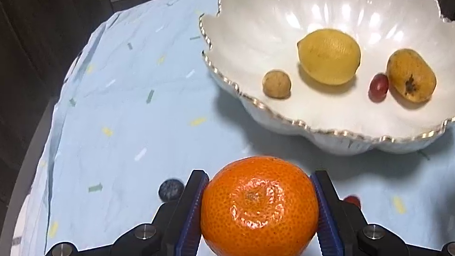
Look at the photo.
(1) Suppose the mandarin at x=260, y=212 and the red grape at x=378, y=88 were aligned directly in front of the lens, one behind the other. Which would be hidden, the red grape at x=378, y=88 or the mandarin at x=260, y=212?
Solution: the red grape
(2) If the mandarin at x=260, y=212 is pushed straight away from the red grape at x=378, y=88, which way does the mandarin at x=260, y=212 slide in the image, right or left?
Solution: left
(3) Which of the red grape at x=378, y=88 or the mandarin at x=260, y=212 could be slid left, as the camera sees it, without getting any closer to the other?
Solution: the mandarin
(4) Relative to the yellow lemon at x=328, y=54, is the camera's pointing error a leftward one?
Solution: yes
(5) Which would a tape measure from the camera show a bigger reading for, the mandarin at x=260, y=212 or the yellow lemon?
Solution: the yellow lemon
